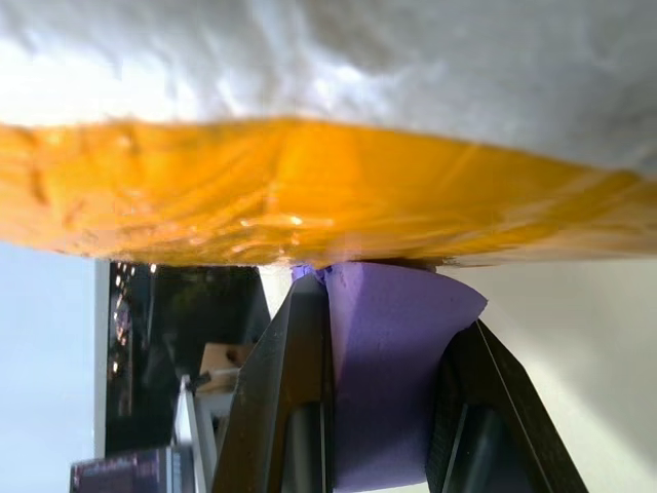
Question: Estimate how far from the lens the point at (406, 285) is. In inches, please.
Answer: It's 2.5 in away.

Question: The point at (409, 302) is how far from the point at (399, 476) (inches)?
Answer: About 1.3 in.

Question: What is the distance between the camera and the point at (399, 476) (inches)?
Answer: The camera is 2.8 in from the point at (399, 476).

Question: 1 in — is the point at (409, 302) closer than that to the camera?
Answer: Nope.

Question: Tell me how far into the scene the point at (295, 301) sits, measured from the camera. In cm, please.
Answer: About 7.2 cm.

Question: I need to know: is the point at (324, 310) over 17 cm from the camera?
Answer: Nope.

